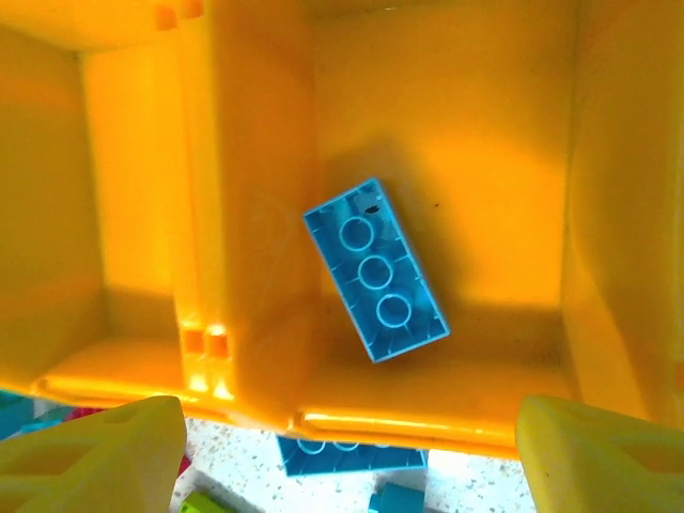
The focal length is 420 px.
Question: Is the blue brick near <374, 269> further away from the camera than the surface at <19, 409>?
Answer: No

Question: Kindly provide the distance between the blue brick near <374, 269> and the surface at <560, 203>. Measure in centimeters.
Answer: roughly 7.5 cm

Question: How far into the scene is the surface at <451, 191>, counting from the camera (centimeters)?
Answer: It's 16.8 cm away.

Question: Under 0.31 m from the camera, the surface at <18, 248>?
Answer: Yes

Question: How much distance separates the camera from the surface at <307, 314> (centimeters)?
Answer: Maybe 16.5 cm.

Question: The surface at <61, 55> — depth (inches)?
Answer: Depth: 7.6 in.

